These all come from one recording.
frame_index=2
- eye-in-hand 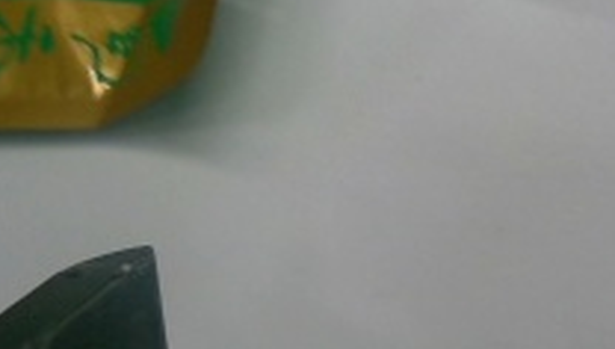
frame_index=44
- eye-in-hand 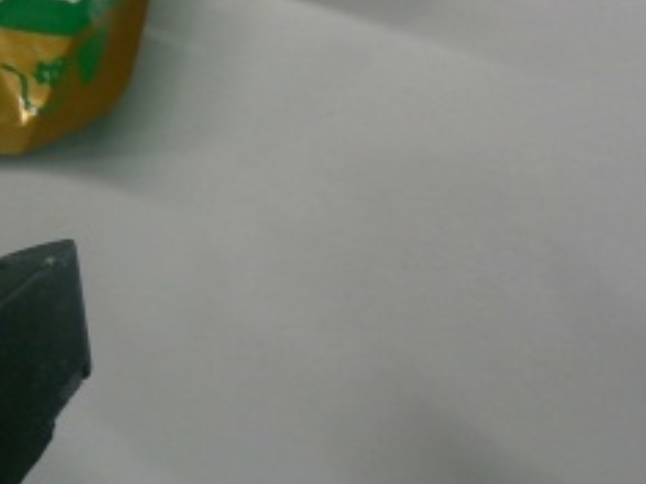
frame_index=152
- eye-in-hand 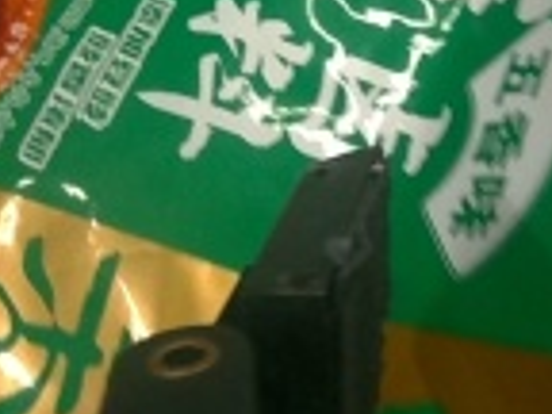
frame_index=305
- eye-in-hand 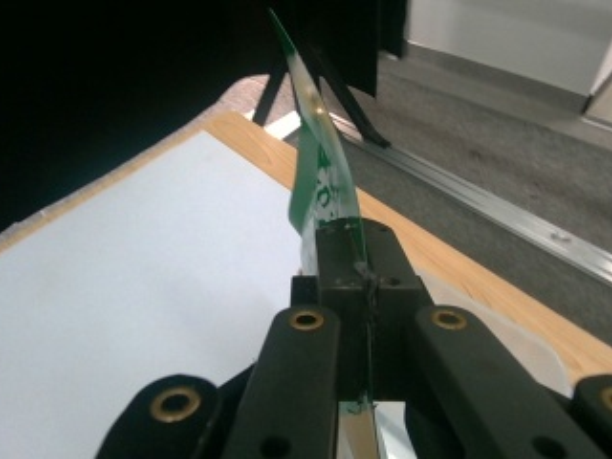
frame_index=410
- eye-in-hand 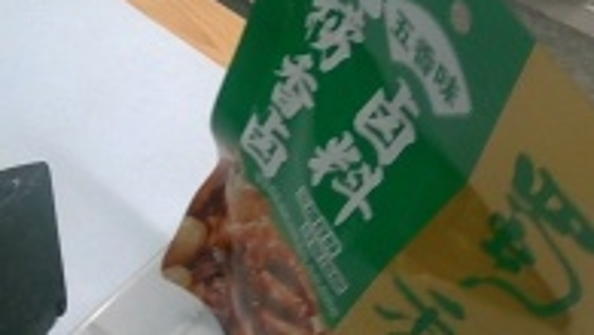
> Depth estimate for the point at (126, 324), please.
Roughly 329 mm.
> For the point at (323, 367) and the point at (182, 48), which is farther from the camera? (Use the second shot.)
The point at (182, 48) is more distant.
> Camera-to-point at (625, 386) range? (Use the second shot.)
About 147 mm.
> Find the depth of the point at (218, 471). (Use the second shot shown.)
About 144 mm.
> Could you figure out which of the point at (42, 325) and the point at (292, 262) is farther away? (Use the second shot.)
It's the point at (292, 262).
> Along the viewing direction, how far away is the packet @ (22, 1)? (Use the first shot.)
Somewhere near 259 mm.
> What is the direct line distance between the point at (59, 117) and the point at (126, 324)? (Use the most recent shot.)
My estimate is 156 mm.
